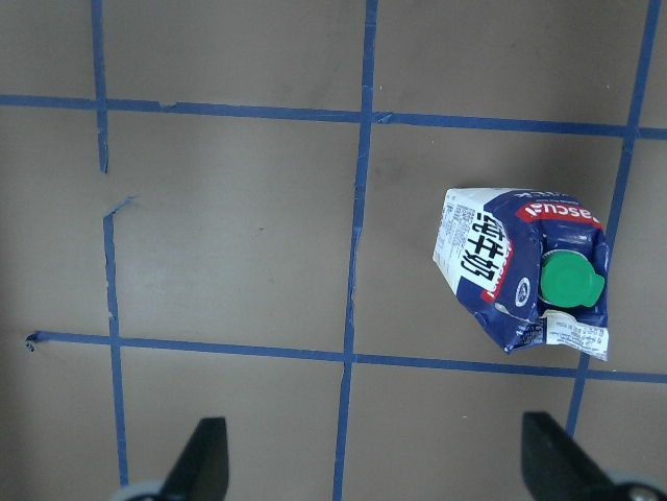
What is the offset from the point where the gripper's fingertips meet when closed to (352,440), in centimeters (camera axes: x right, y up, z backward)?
(0.6, -14.5, -35.7)

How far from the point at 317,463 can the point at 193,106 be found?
38.8 centimetres

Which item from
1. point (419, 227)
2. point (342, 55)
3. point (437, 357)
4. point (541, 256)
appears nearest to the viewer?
point (541, 256)

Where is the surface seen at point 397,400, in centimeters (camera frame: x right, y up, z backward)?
(6.4, -15.5, -50.2)

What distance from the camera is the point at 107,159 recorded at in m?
0.455

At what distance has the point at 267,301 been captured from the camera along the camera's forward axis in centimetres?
48.2

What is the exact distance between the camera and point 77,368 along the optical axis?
20.16 inches

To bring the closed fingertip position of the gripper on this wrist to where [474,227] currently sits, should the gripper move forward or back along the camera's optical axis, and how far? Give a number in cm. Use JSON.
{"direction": "forward", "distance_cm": 19.2}

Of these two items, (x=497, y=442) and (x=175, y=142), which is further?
(x=497, y=442)

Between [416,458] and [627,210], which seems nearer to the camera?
[627,210]

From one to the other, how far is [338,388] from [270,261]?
0.495 ft

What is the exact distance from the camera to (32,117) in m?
0.449

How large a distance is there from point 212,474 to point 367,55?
1.235ft

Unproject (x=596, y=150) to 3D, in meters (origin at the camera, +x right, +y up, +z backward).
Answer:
(0.233, 0.089, -0.431)

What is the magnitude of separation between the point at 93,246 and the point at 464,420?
414 millimetres

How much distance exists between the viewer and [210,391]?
20.10 inches

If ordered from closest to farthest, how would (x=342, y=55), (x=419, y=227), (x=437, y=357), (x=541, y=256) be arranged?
(x=541, y=256) < (x=342, y=55) < (x=419, y=227) < (x=437, y=357)

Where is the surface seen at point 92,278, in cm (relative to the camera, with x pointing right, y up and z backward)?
(-24.4, -2.8, -48.5)

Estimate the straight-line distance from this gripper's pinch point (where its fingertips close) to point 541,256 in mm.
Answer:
162

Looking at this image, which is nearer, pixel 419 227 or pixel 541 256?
pixel 541 256

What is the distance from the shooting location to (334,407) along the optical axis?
19.99 inches

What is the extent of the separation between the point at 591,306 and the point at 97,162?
1.402 feet

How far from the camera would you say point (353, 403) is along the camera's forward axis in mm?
505

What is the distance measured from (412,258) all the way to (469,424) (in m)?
0.190

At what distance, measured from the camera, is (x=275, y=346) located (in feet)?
1.620

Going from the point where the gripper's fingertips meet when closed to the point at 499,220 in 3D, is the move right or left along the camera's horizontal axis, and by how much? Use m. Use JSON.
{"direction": "right", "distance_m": 0.095}

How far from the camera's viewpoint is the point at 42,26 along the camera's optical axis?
1.406 feet
